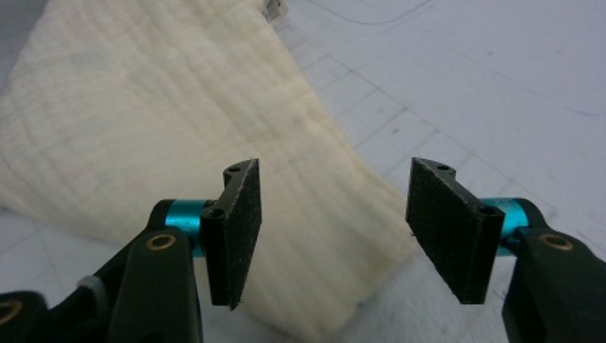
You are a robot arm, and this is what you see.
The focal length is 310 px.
Quick one: depth of the spot at pixel (309, 327)? 4.2 inches.
For this image, determine the depth of the spot at pixel (528, 135). 5.9 inches.
I'm trying to figure out if the spot at pixel (600, 143) or the spot at pixel (478, 269) is closer to the camera. Which? The spot at pixel (478, 269).
From this vantage point, how far off is the spot at pixel (445, 102)? 6.4 inches.
What depth does the camera see the spot at pixel (553, 93) at? 6.5 inches.
